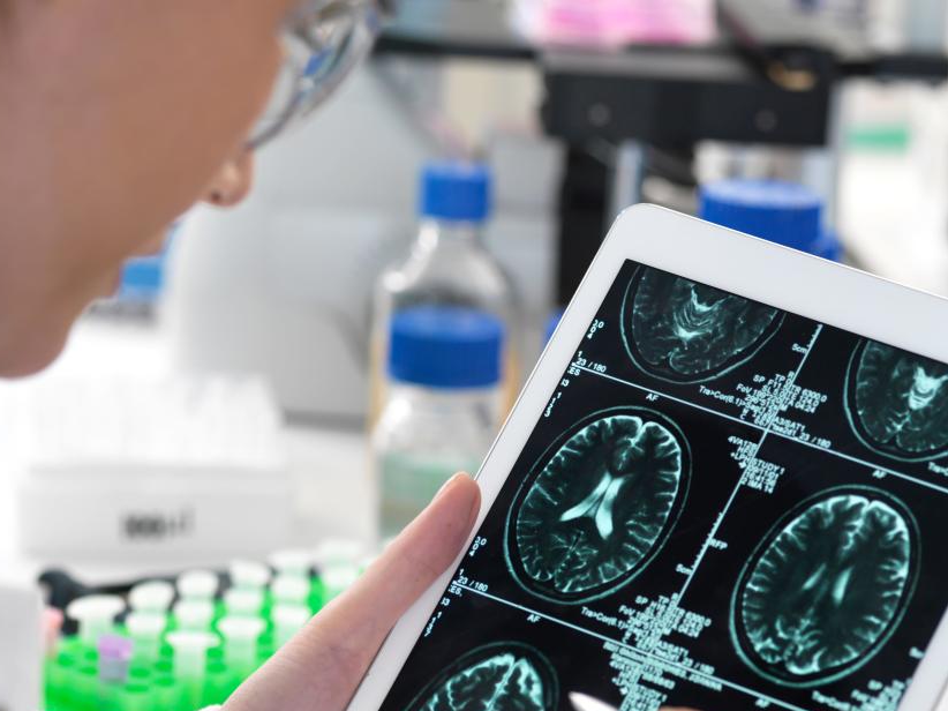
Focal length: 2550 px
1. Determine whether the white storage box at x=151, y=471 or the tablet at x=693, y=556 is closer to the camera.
tablet
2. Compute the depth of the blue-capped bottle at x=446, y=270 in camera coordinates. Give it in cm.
140.4
